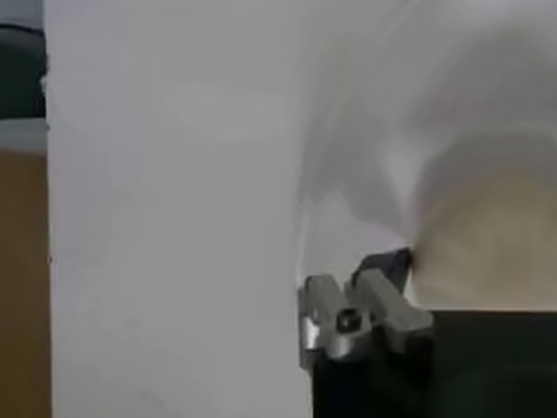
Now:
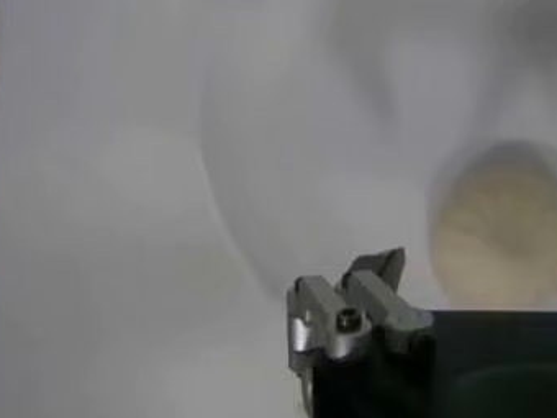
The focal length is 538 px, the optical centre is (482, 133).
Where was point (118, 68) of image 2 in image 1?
[210, 272]
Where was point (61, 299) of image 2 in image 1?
out of view
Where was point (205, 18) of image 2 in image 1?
[304, 203]
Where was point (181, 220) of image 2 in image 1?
out of view
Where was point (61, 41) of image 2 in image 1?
[143, 250]
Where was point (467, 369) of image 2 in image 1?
on the gripper
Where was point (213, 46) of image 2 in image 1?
[317, 234]
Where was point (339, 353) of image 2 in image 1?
on the gripper
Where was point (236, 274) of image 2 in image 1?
out of view
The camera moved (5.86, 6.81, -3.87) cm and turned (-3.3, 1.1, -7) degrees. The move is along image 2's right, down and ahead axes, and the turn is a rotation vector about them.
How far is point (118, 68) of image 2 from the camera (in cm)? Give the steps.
Same point in image 1: (210, 272)
Lens distortion: small
Without the rotation = (210, 272) rotated by (3.3, -1.1, 7) degrees = (187, 206)
Disparity in y = 206 - 68 = 138 px
Pixels from centre = 206 - 133 = 73 px
Depth = (focal length × move down - pixels from centre × move ahead) / disparity = (538 × 6.81 - 73 × (-3.87)) / 138 = (3663.78 - (-282.51)) / 138 = 3946.29 / 138 = 28.6 cm
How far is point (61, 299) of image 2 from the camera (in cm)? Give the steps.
Same point in image 1: out of view, so can't triangulate
Estimated depth ≈ 28.4 cm
